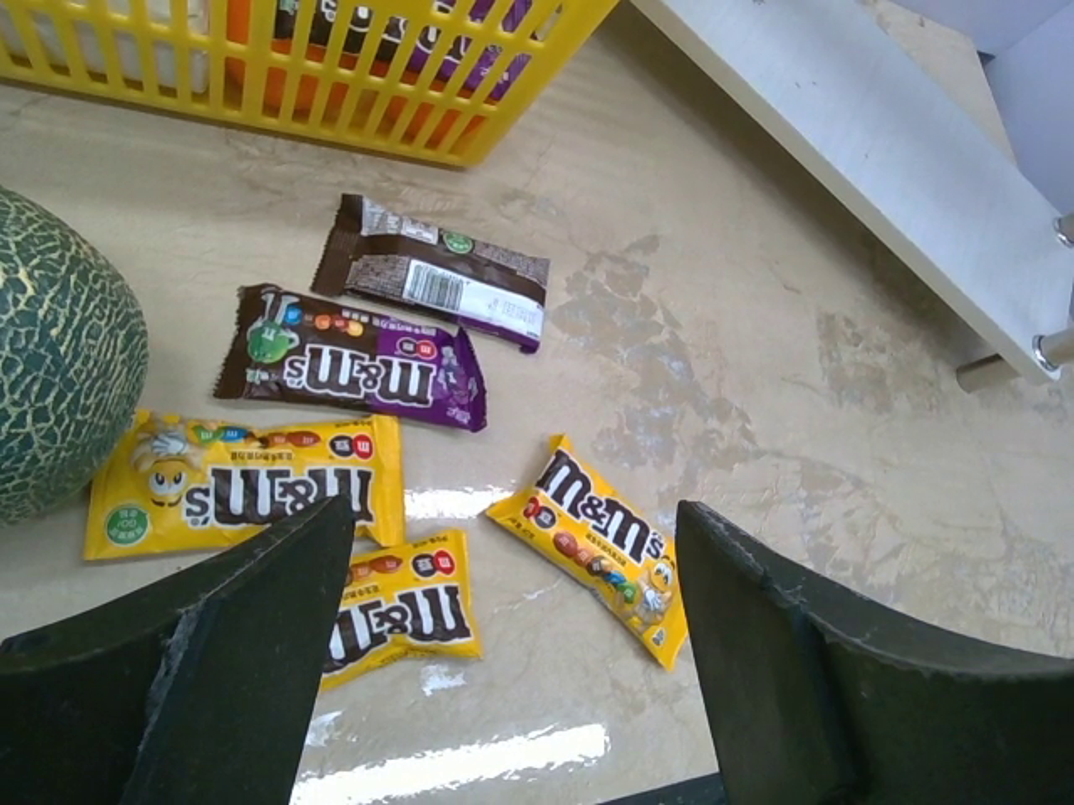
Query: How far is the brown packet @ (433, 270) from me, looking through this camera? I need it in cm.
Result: 35.3 cm
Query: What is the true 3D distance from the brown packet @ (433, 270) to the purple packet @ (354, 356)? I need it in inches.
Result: 2.6 in
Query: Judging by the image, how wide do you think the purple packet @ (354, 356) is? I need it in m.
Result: 0.052 m
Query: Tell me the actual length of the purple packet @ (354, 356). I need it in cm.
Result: 12.1 cm
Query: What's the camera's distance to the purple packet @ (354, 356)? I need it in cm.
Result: 32.1 cm
